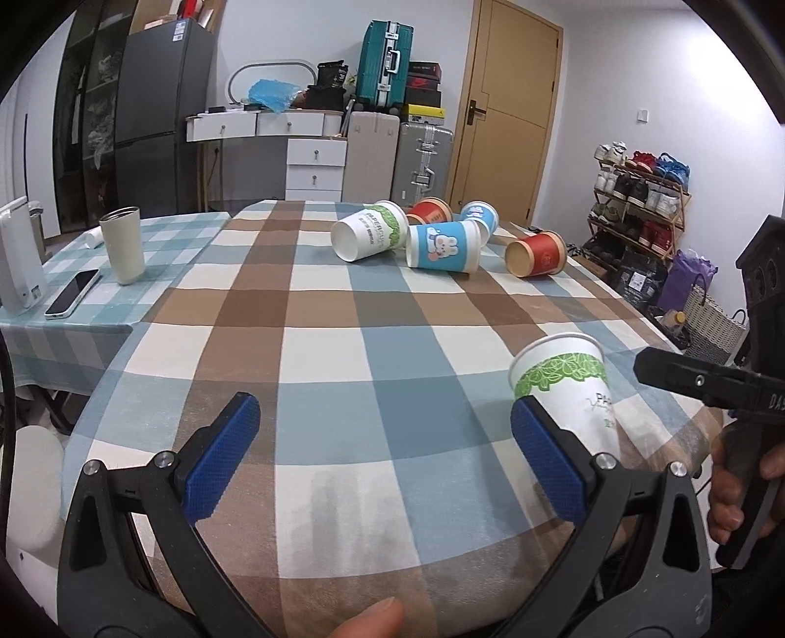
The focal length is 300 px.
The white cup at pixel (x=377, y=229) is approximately 59 millimeters in width.
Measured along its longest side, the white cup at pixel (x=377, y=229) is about 102 millimeters.
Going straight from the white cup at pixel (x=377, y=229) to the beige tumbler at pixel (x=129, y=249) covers 448 millimeters.
